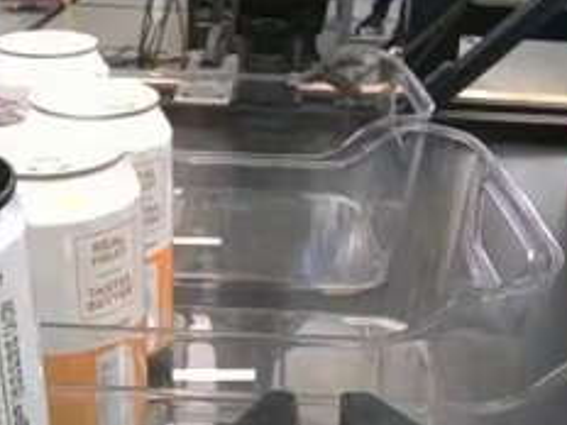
1. Tell me the distance from the viewpoint to the point at x=81, y=179. Give it in mm. Reply in plain English.
From the lens, the point at x=81, y=179 is about 253 millimeters away.
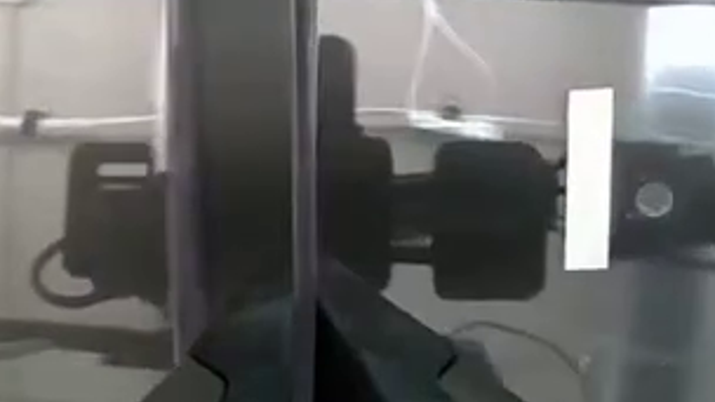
2. Tell me the distance from the viewpoint to the point at x=55, y=85. Give it in mm. Reply in plain English.
From the lens, the point at x=55, y=85 is about 161 millimeters away.
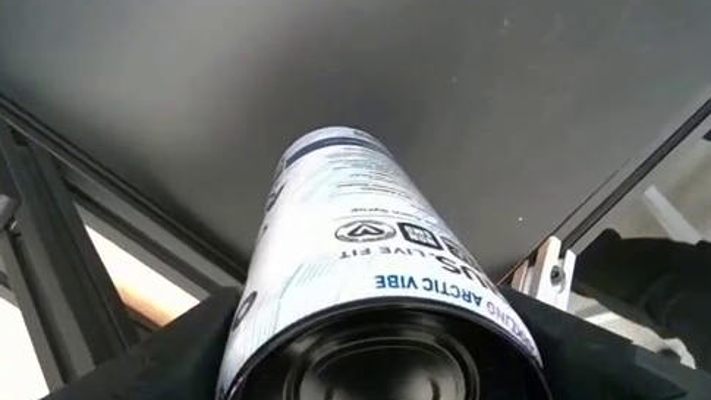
3. Tell me the distance from the viewpoint to the point at x=389, y=290. Give it in mm. Reply in plain English.
From the lens, the point at x=389, y=290 is about 66 millimeters away.
